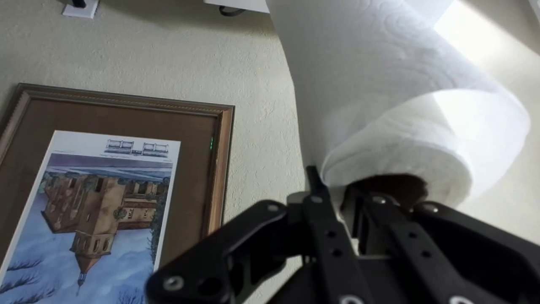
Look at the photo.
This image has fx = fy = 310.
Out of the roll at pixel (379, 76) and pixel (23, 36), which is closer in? That's the roll at pixel (379, 76).
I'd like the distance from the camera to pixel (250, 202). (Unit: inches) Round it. It's about 25 in away.
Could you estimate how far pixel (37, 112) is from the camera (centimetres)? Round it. The depth is 64 cm.
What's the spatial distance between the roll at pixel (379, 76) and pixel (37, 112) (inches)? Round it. Best guess: 29 in.
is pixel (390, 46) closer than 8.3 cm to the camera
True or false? false
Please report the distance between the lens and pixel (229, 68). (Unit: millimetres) That's 773 mm.
